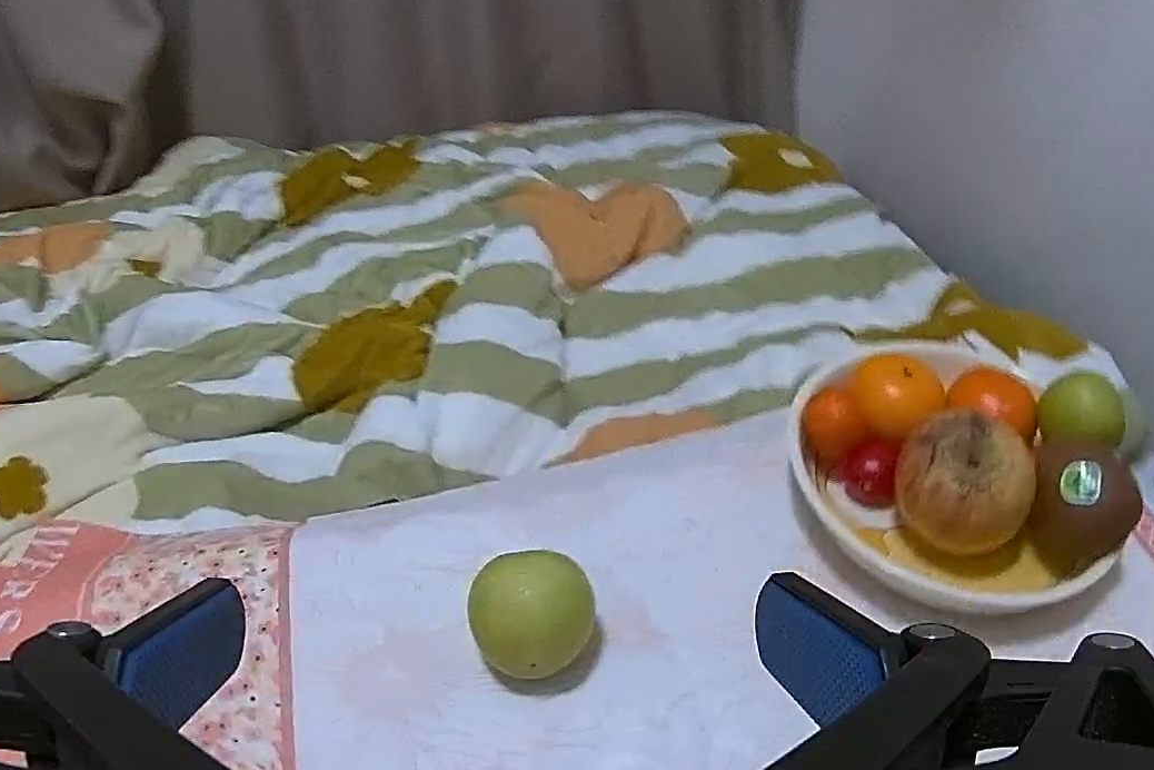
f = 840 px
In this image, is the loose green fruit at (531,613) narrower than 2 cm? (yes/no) No.
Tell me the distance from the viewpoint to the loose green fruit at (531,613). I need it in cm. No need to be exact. 33
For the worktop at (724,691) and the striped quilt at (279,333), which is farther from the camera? striped quilt
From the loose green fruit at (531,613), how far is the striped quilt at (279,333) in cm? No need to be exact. 62
